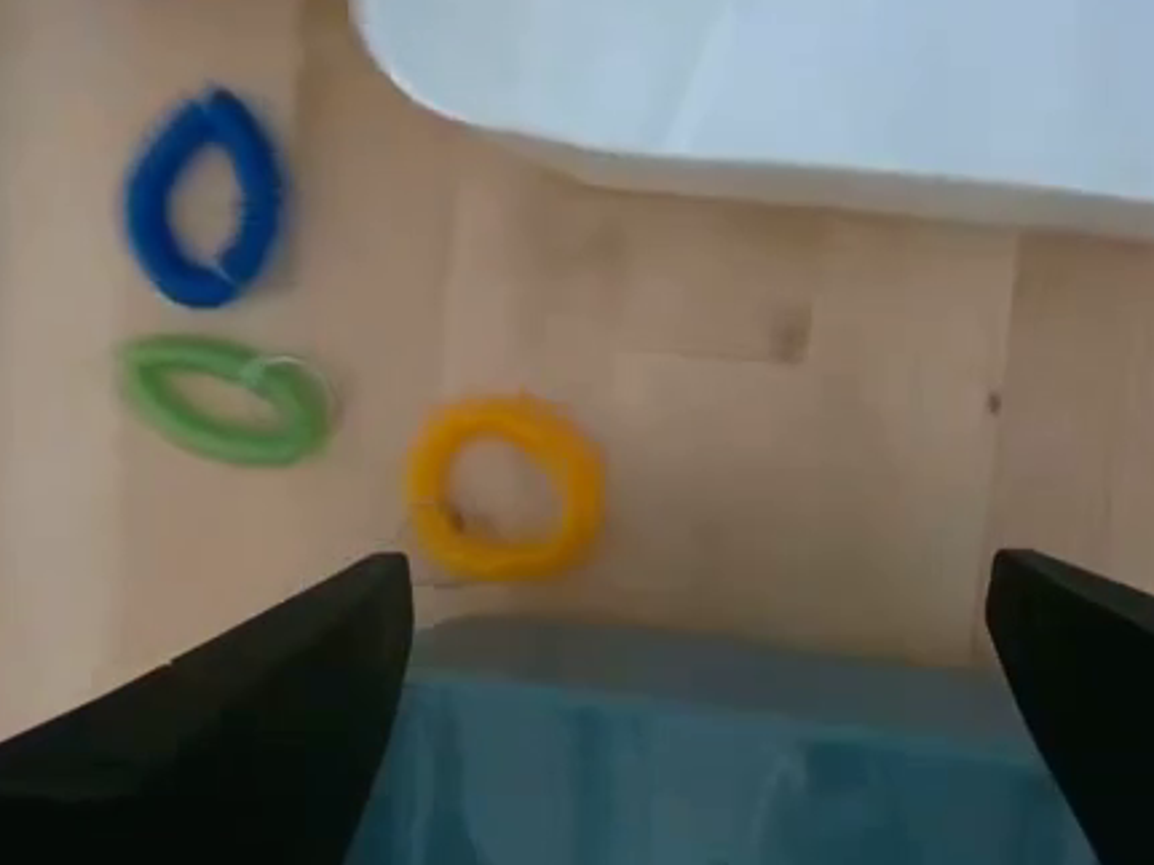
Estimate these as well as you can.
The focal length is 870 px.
length of the green keychain at x=258, y=445 (mm): 59
the orange-yellow keychain at x=526, y=421 measured width (mm): 49
the blue keychain at x=215, y=121 real width (mm): 48
the green keychain at x=258, y=445 grasp width (mm): 31
